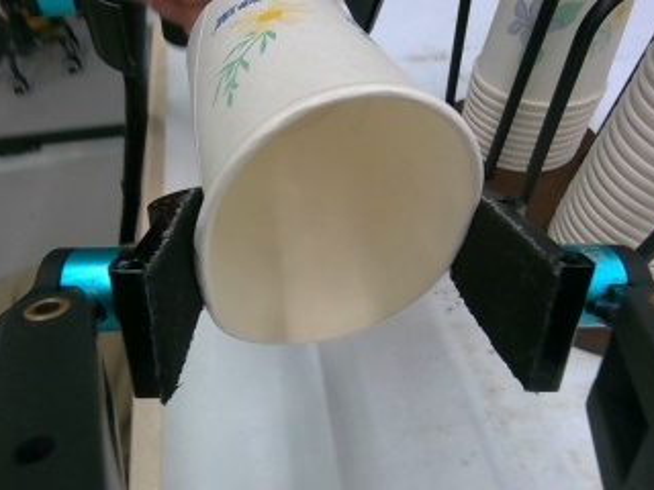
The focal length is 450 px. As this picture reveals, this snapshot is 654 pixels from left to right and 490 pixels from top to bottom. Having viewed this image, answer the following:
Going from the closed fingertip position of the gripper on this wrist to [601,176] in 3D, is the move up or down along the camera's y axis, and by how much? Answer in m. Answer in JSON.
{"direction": "up", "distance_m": 0.035}

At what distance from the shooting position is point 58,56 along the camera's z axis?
6.144 feet

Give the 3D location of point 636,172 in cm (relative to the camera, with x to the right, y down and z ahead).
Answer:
(11.7, -2.8, 17.6)

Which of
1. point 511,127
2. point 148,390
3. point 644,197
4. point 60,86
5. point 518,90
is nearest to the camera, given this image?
point 148,390

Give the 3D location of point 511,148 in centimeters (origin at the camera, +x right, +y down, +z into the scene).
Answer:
(10.7, -5.7, 26.6)

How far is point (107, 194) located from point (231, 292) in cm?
135.1

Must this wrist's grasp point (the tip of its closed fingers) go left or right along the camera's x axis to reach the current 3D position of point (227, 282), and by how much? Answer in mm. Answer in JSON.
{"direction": "left", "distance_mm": 21}

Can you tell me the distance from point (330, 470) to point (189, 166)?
0.216 m

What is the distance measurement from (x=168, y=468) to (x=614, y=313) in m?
0.169

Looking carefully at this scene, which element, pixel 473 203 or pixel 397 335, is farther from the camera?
pixel 397 335

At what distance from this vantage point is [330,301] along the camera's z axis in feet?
0.343

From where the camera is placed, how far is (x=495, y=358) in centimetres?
20.8

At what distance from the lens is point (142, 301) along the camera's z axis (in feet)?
0.223

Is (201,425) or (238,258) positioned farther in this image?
(201,425)

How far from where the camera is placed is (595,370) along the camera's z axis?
0.205 meters

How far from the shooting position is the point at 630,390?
0.069m

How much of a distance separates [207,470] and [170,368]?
121 millimetres

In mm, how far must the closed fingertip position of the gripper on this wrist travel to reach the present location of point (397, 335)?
115

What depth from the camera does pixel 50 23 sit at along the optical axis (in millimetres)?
1839

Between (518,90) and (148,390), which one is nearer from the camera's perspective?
(148,390)

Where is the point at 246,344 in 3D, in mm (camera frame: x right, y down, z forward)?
(-39, 48, 212)

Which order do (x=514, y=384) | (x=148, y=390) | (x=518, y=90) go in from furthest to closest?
1. (x=518, y=90)
2. (x=514, y=384)
3. (x=148, y=390)

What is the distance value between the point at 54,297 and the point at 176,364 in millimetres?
25

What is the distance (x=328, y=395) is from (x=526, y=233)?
13.7 centimetres

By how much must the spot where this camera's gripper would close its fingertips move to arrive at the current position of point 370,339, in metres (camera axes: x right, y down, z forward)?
(0.020, 0.039, 0.102)

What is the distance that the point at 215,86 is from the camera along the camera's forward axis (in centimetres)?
9.2

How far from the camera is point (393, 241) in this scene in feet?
0.330
